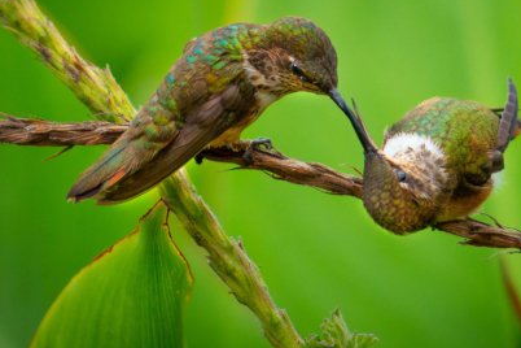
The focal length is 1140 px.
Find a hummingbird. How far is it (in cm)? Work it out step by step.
Position in the image: (213, 100)
Edge pixels: (68, 196), (322, 30)
Size in the image = √((322 - 68)² + (196 - 30)²) = 303 px
Actual size ≈ 6.6 cm
Distance from the camera = focal length × actual size / size in the image = 1140 × 6.6 / 303 = 24.8 cm
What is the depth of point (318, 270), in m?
0.289
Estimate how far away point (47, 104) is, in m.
0.291
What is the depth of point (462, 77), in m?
0.301
